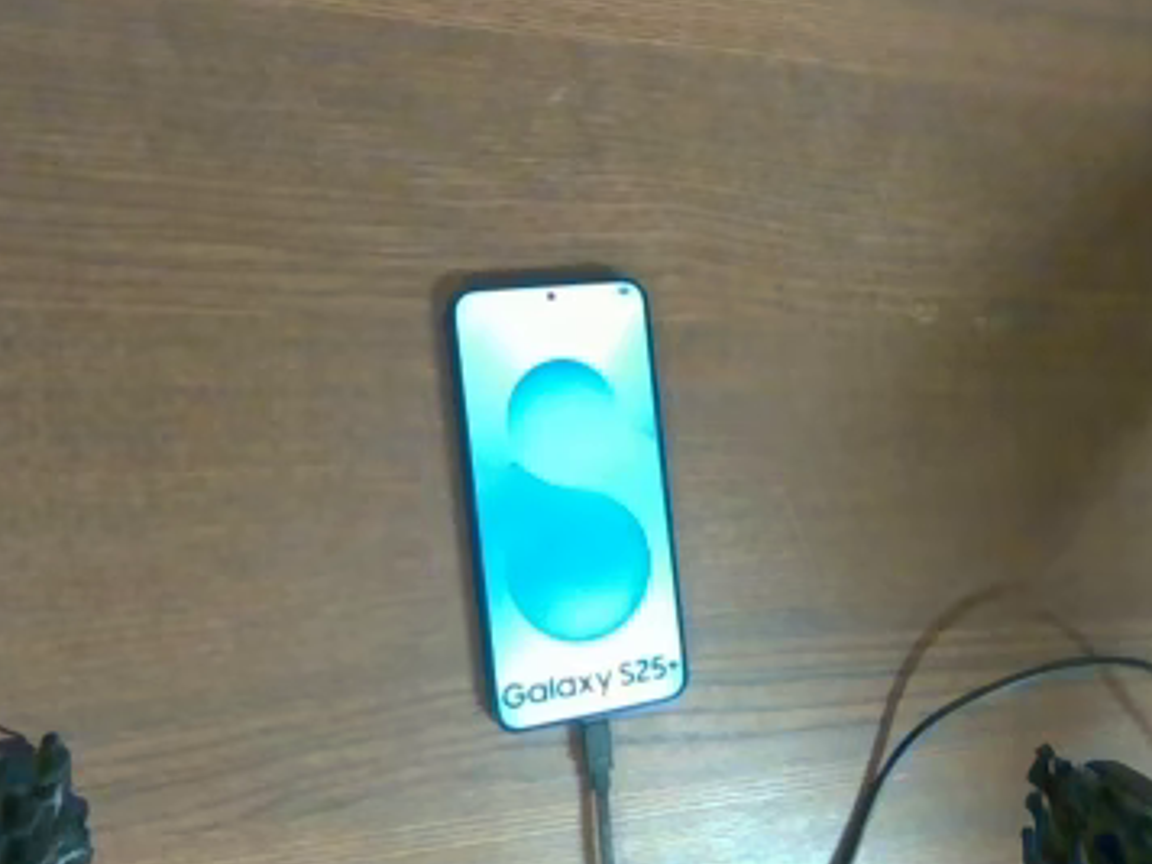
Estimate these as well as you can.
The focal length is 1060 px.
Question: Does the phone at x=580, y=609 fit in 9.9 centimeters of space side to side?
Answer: yes

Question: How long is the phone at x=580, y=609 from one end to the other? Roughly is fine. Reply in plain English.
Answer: The physical length of the phone at x=580, y=609 comes to roughly 16 centimeters.

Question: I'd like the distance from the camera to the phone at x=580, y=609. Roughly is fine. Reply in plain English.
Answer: The phone at x=580, y=609 sits 38 centimeters from the camera.

